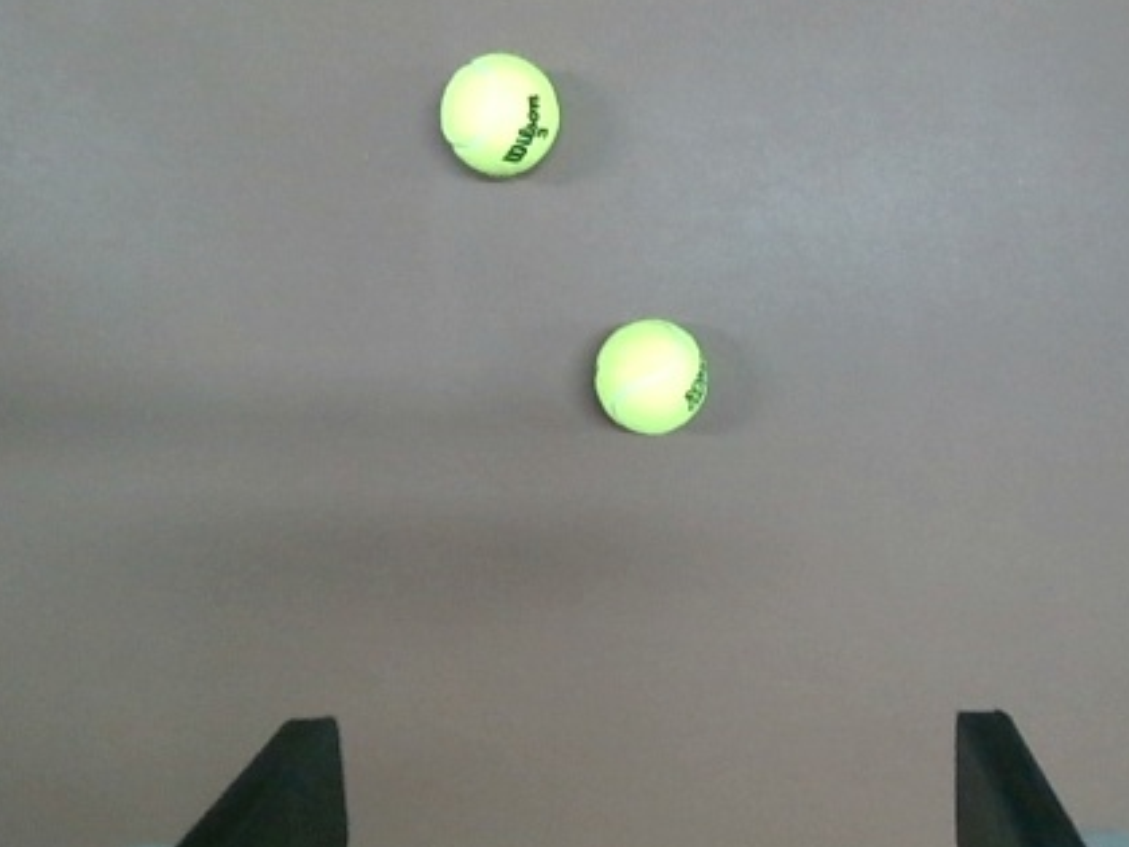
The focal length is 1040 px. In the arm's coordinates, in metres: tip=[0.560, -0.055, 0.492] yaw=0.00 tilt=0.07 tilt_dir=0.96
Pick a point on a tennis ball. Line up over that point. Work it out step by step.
Tennis ball: at (649, 377)
Where the gripper would land: (664, 410)
Offset right in the image ≈ -0.008 m
Offset up in the image ≈ 0.019 m
Image right, in the arm's axes = (cos(yaw), sin(yaw)) = (cos(0.00), sin(0.00)) = (1.000, 0.000)
Image up, in the arm's axes = (-sin(yaw), cos(yaw)) = (0.000, 1.000)
Move = offset right × image right + offset up × image up = -0.008 × (1.000, 0.000) + 0.019 × (0.000, 1.000) = (-0.008, 0.019) m
New position = tip + move = (0.560, -0.055) + (-0.008, 0.019) = (0.552, -0.036) m
Length of the move = √((-0.008)² + 0.019²) = 0.021 m
Lined up before moving (within 0.02 m)? 0.021 ≥ 0.02, so no
